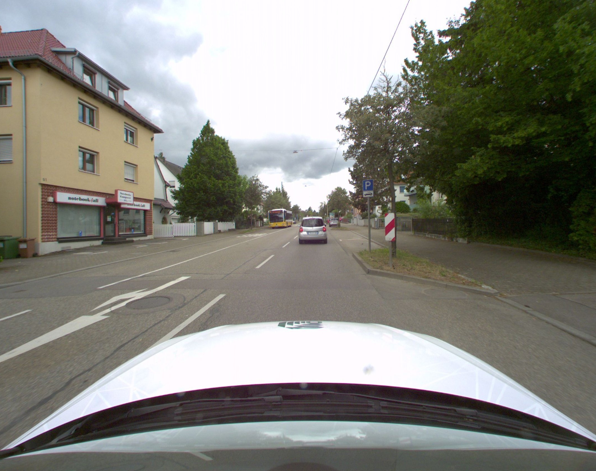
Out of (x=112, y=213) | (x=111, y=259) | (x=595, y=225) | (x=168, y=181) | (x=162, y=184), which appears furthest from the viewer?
(x=168, y=181)

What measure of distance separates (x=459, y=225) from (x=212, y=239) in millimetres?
16545

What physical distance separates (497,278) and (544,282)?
77 cm

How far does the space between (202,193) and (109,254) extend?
1529 cm

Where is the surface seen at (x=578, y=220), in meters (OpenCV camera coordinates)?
(7.59, -0.42, 7.35)

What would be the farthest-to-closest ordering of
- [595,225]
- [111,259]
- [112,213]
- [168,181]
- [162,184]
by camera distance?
[168,181]
[162,184]
[112,213]
[111,259]
[595,225]

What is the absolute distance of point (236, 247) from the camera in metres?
14.8

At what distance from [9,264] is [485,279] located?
15228mm

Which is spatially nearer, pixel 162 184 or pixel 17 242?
pixel 17 242

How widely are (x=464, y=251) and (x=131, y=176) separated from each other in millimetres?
21505

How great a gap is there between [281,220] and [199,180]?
16892 mm

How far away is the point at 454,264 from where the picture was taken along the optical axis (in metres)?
7.69

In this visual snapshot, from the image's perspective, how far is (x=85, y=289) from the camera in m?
6.44

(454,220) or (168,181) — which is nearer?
(454,220)

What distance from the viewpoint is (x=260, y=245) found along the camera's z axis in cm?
1500

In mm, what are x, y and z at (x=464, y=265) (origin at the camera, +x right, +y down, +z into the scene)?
(4602, 794, 7558)

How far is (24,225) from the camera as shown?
13007 mm

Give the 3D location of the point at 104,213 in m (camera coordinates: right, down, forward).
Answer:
(-12.48, -1.42, 17.29)

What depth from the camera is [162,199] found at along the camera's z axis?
3412cm

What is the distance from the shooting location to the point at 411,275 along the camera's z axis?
254 inches

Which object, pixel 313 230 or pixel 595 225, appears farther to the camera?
pixel 313 230

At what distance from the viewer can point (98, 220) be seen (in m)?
17.0

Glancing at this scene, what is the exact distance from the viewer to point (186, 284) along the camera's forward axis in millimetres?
6473
